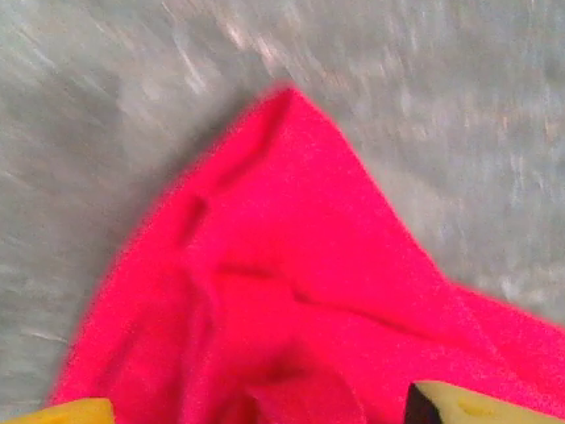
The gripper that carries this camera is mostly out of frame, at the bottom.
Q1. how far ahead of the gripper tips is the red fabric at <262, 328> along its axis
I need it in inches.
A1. 2.8 inches.

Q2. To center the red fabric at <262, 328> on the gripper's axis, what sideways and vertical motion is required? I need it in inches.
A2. Right by 0.1 inches / down by 1.4 inches.

